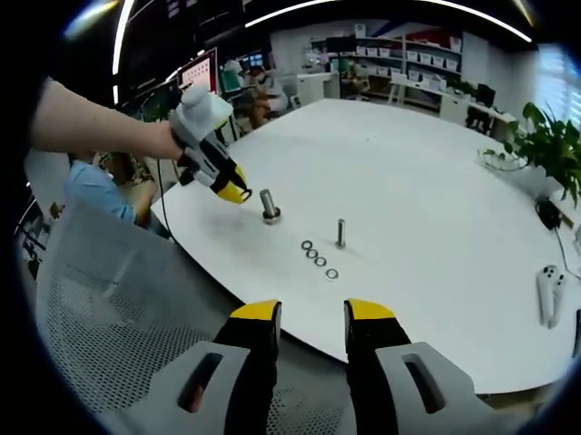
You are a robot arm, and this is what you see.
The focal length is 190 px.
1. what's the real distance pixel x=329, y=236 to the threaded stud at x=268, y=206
12.2 centimeters.
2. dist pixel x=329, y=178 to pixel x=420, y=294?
31.8 centimeters.
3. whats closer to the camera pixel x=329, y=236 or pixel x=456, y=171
Pixel x=329, y=236.
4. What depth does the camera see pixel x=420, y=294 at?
22.8 centimeters.
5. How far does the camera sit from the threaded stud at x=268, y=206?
34.0 centimeters.
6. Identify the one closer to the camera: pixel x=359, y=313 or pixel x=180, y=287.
Pixel x=359, y=313.
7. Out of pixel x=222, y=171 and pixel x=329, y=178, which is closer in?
Pixel x=222, y=171.
